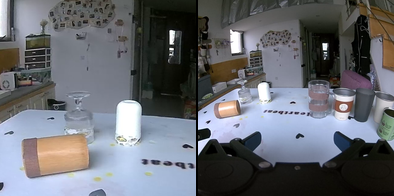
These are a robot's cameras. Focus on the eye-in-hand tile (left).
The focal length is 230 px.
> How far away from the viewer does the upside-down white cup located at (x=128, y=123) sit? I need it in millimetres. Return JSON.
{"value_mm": 500}
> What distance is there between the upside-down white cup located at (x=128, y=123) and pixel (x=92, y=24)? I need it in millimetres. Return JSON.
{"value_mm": 2608}
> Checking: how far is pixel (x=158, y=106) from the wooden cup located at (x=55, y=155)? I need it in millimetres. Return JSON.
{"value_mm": 3365}
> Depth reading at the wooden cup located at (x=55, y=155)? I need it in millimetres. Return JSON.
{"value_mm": 365}
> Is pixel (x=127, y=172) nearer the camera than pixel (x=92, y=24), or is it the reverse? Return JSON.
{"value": "pixel (x=127, y=172)"}
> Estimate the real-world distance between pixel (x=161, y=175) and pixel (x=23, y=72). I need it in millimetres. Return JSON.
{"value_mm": 2794}
